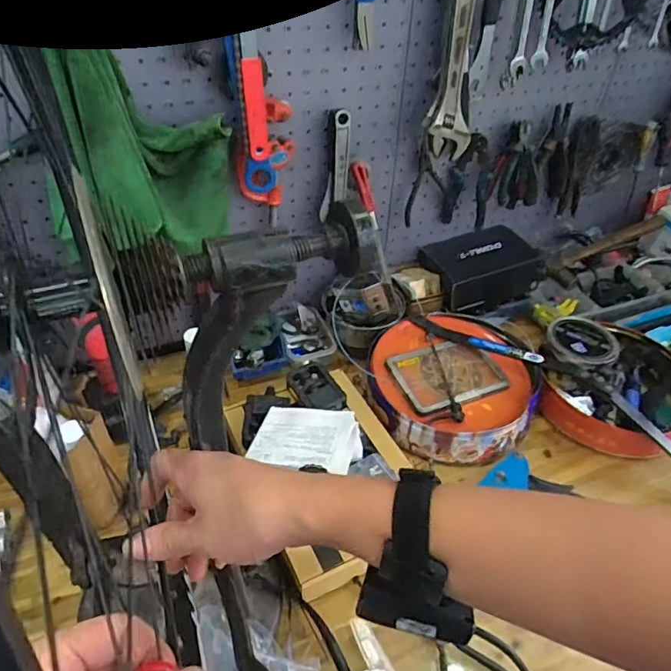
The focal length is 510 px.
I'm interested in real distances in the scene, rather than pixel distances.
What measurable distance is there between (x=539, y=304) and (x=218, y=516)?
0.951 metres

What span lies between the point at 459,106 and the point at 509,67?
0.380 feet

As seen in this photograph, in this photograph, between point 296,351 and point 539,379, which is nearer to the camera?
point 539,379

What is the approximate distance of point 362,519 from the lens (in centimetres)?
28.6

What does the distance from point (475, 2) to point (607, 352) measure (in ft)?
2.021

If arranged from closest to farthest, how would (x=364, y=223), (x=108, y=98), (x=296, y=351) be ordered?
(x=364, y=223), (x=108, y=98), (x=296, y=351)

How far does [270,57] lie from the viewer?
748 mm

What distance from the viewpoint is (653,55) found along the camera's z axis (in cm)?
94.8

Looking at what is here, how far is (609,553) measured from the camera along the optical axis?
243mm

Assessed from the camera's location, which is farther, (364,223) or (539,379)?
(539,379)

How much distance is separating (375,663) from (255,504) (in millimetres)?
436

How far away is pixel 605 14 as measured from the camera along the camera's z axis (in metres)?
0.854

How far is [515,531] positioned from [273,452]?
506 mm

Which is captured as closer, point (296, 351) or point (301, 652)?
point (301, 652)

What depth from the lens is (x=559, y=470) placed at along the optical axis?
0.869 metres

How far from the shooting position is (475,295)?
100.6 centimetres

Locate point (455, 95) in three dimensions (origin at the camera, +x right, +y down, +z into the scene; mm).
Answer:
(189, -380, 809)

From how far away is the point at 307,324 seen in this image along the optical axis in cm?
104.0

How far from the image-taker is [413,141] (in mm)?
919

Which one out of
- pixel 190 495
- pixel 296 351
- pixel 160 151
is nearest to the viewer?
pixel 190 495

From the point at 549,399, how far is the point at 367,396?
0.317 meters

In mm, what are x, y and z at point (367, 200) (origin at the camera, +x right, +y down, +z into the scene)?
(54, -232, 881)

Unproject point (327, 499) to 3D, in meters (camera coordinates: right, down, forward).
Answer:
(-0.005, 0.092, 0.292)
